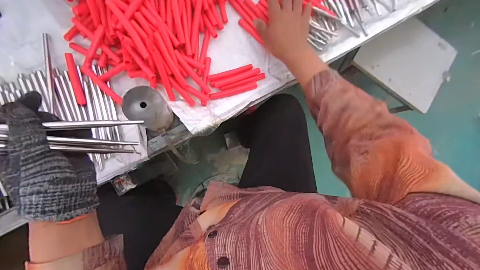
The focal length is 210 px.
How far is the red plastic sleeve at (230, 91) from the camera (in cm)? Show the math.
Edges: (209, 98), (257, 84)
Real size ≈ 11.0 cm
Size in pixels = √((257 - 209)² + (98 - 84)²) = 50 px
Distance = focal length × real size / size in pixels = 210 × 11.0 / 50 = 46.2 cm
